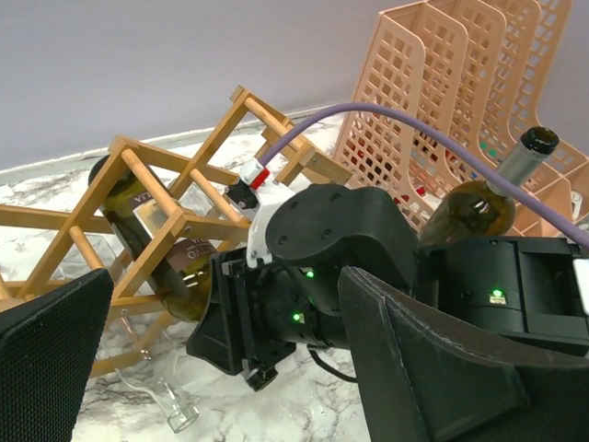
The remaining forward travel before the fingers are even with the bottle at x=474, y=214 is 19.8 cm.
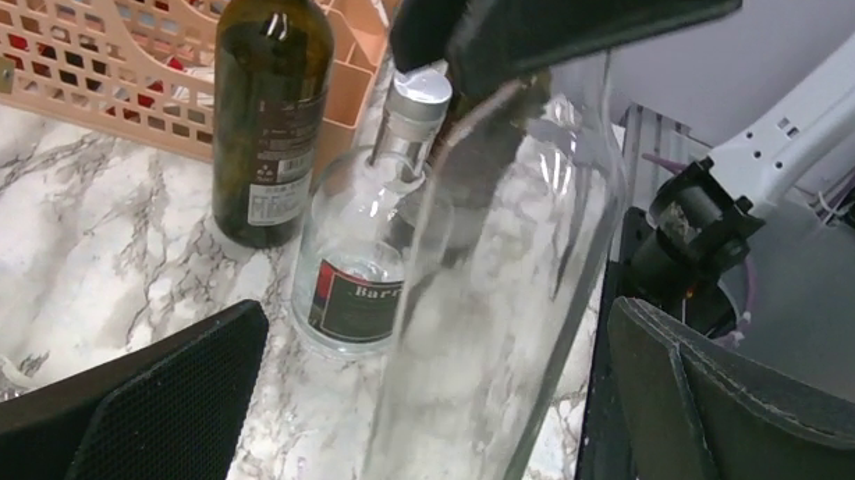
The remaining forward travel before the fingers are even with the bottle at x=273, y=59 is 23.7 cm.
